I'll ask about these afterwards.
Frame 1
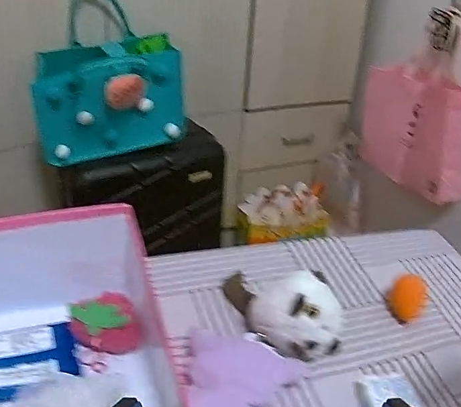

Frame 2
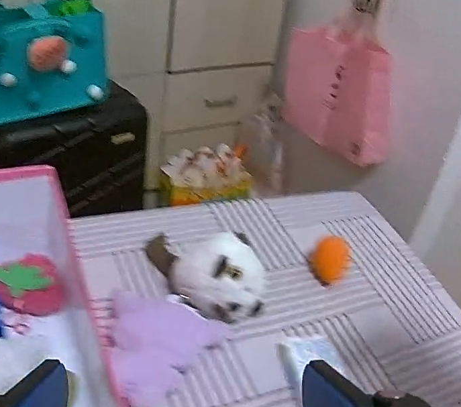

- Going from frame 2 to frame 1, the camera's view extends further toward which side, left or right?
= left
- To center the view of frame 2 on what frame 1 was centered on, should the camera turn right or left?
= left
